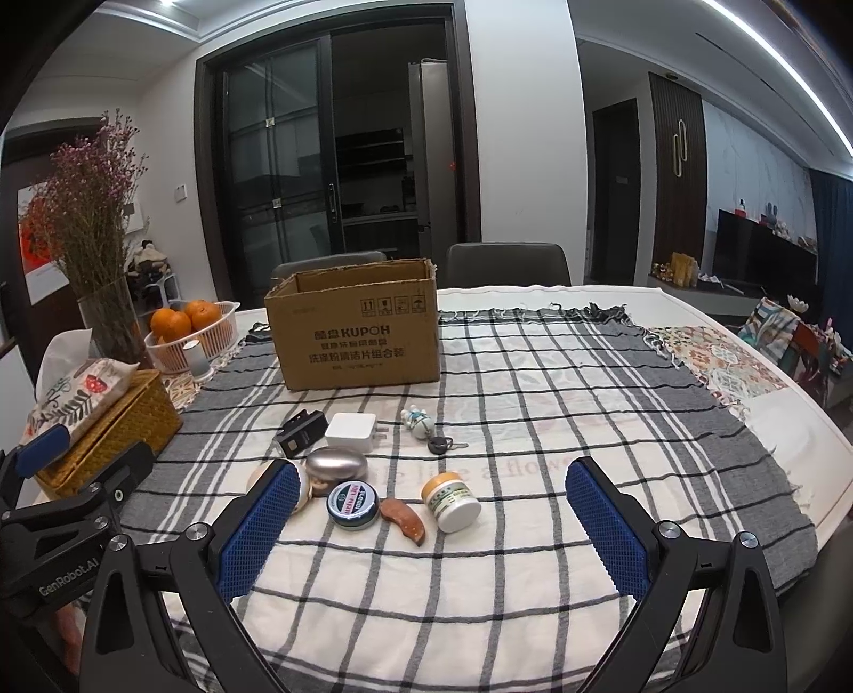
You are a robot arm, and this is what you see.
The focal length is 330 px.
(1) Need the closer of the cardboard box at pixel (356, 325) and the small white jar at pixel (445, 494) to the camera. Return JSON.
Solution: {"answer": "small white jar"}
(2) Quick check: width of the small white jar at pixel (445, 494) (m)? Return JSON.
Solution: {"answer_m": 0.036}
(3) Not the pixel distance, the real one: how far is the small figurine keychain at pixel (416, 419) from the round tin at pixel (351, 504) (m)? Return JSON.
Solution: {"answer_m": 0.127}
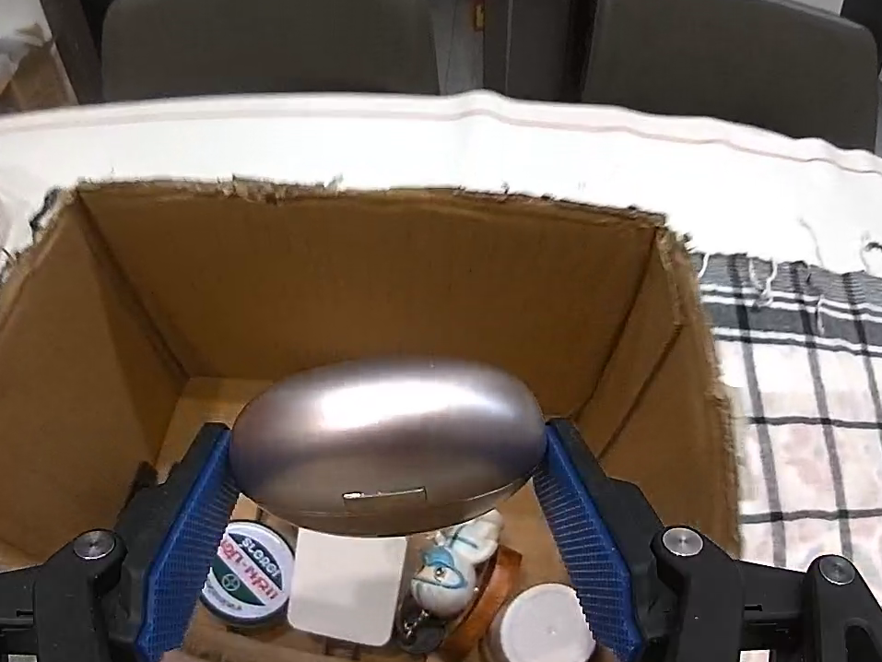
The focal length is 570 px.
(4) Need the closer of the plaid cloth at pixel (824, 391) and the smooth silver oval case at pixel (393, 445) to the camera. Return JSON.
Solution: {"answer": "smooth silver oval case"}
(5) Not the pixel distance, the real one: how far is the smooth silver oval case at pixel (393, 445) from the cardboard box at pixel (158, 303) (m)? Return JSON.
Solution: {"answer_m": 0.198}
